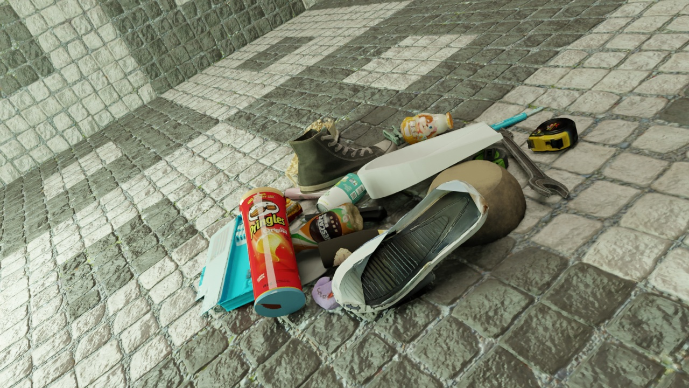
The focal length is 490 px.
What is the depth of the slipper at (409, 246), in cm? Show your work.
Opposite edges: (339, 303), (480, 194)
Actual span across the view ≈ 26.8 cm
Apparent span = √((480 - 339)² + (303 - 194)²) = 178 px
Distance = focal length · actual span / apparent span = 490 · 26.8 / 178 = 73.8 cm
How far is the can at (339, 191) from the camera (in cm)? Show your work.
Opposite edges: (318, 212), (359, 178)
Actual span across the view ≈ 10.6 cm
Apparent span = √((359 - 318)² + (212 - 178)²) = 53 px
Distance = focal length · actual span / apparent span = 490 · 10.6 / 53 = 98.0 cm
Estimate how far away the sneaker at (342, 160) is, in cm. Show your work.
Opposite edges: (300, 190), (390, 139)
Actual span across the view ≈ 22.1 cm
Apparent span = √((390 - 300)² + (190 - 139)²) = 103 px
Distance = focal length · actual span / apparent span = 490 · 22.1 / 103 = 105.1 cm
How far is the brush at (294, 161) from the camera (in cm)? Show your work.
Opposite edges: (334, 119), (286, 176)
Actual span across the view ≈ 18.3 cm
Apparent span = √((334 - 286)² + (176 - 119)²) = 75 px
Distance = focal length · actual span / apparent span = 490 · 18.3 / 75 = 119.6 cm
